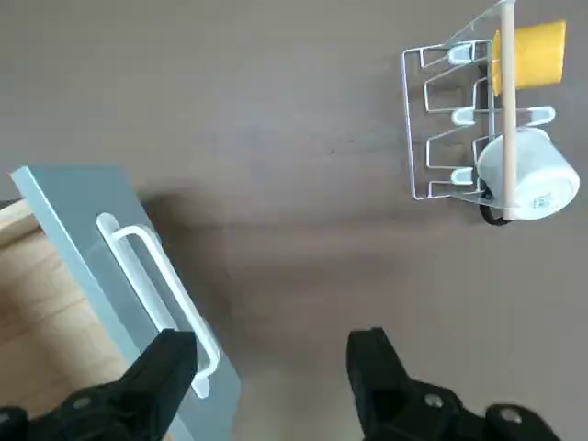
What's the range from the camera to pixel [487, 18], in meters?
=> approximately 0.521 metres
I want to know how far pixel [186, 54] is from the camera. I need it in meters.
=> approximately 0.539 metres
camera to pixel [314, 277] distance pls
I need it in meters.
=> approximately 0.603 metres
Looking at this photo, what's the depth of pixel [423, 299], in meters?
=> approximately 0.608 metres
what is distance of pixel [432, 87] to the camera
I need it in meters.
=> approximately 0.544 metres
